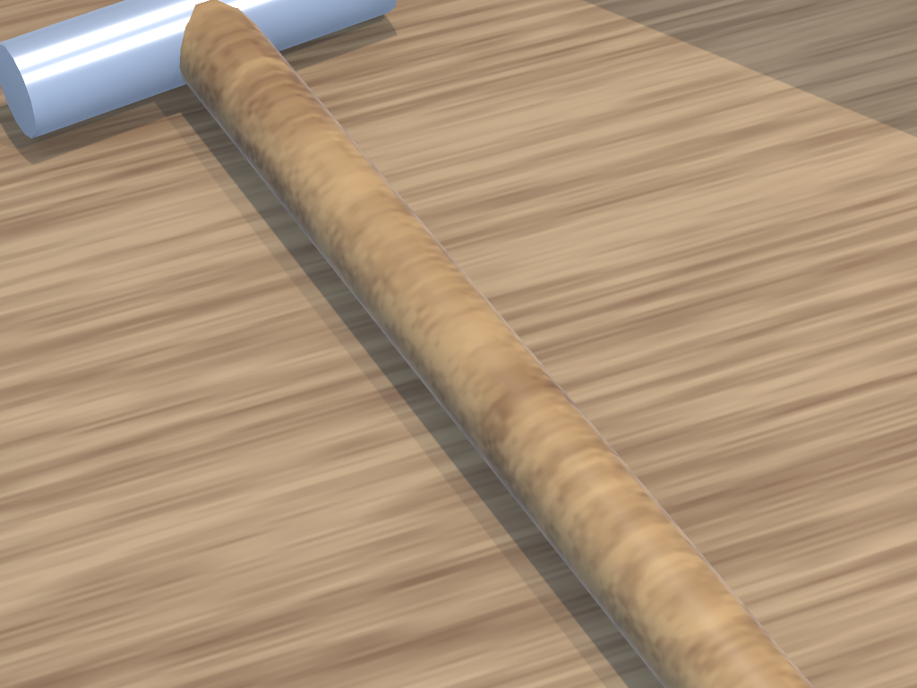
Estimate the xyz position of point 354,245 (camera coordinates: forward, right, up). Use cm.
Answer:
(65.6, -2.6, 2.4)

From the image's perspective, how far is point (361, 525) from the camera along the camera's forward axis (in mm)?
619

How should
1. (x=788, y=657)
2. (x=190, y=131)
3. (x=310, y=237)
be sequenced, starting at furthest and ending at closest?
(x=190, y=131)
(x=310, y=237)
(x=788, y=657)

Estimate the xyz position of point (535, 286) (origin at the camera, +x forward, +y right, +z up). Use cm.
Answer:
(67.7, 2.0, 1.5)

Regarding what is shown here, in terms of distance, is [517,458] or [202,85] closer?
[517,458]

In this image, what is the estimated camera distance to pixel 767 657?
1.838 feet

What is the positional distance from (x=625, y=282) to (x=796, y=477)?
7.7cm

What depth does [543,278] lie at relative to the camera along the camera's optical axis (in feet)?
2.227

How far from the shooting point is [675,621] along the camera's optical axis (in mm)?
569

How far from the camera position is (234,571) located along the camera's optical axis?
0.610m

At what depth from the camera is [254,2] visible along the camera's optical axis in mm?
723

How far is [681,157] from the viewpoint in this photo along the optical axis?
712 millimetres

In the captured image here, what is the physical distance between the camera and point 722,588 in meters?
0.576

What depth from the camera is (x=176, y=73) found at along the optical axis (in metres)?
0.719

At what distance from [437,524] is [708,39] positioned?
19.6cm

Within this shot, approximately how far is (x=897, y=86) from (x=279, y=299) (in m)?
0.187

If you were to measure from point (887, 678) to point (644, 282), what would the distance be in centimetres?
13.6

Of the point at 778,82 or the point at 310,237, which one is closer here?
the point at 310,237

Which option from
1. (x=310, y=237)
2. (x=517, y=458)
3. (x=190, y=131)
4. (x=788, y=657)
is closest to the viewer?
(x=788, y=657)

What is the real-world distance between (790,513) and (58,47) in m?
0.234

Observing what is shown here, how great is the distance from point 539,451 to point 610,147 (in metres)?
0.138

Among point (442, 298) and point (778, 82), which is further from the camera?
point (778, 82)

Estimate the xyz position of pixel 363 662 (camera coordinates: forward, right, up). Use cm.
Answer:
(59.1, -2.1, -7.1)
